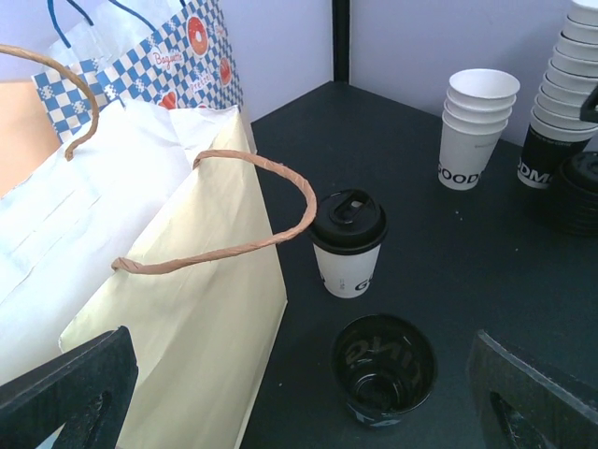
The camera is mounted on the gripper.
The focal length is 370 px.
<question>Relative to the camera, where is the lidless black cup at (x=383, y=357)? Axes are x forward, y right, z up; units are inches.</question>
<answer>(14.6, 3.3, -5.2)</answer>
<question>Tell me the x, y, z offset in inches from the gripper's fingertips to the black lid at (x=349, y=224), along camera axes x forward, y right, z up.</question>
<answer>(11.1, 2.0, 1.4)</answer>
